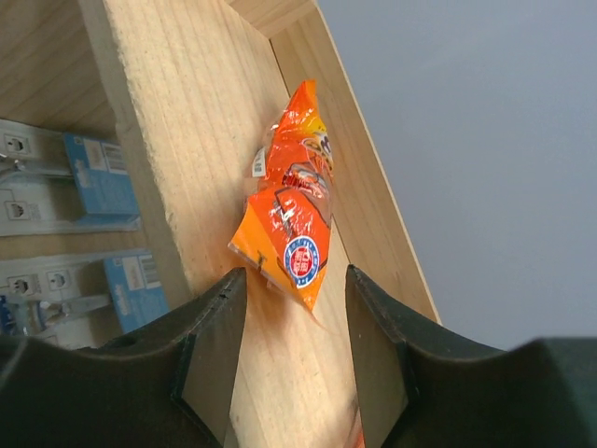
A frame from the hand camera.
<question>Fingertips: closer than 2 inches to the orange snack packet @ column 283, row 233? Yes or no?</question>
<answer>Yes</answer>
